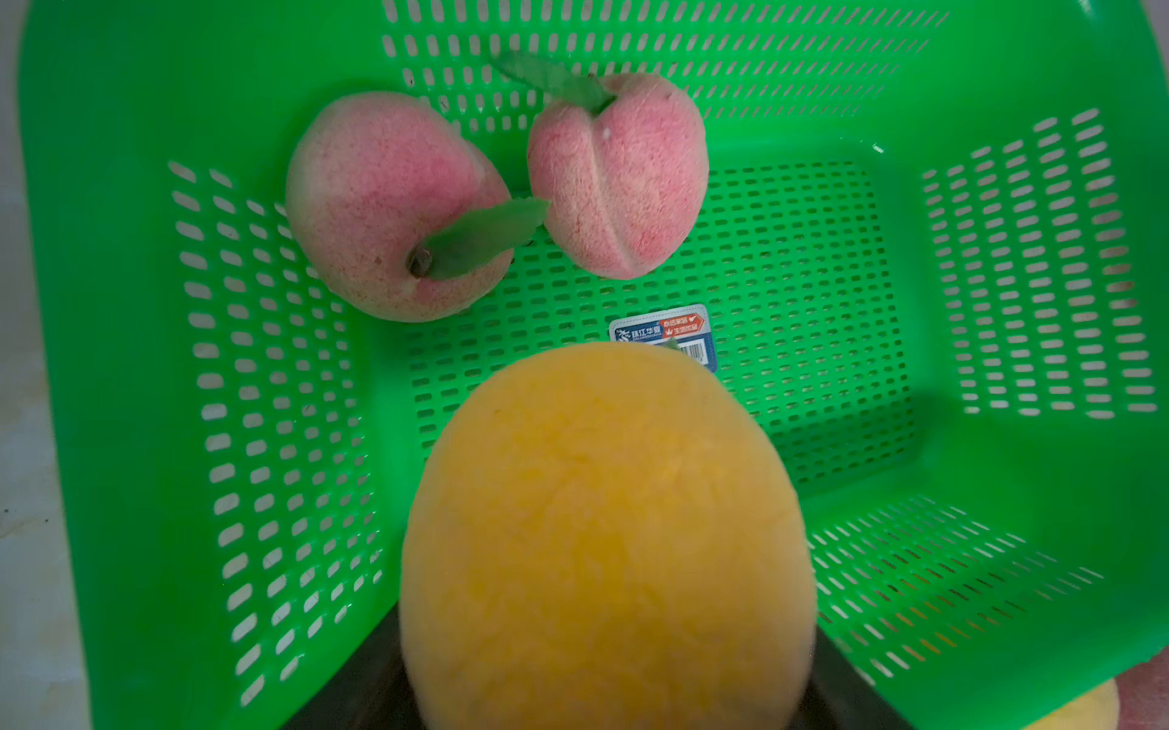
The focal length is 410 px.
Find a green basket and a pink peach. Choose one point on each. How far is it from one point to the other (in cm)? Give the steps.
Green basket: at (923, 264), depth ≈ 24.3 cm
Pink peach: at (387, 173), depth ≈ 11.4 cm
Difference across the image ≈ 25.6 cm
Depth difference = 24.3 − 11.4 = 12.9 cm
Total distance = √(difference across the image² + depth difference²) = √(25.6² + 12.9²) = 28.7 cm
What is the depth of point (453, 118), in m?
0.157
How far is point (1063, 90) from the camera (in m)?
0.183
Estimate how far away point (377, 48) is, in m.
0.129
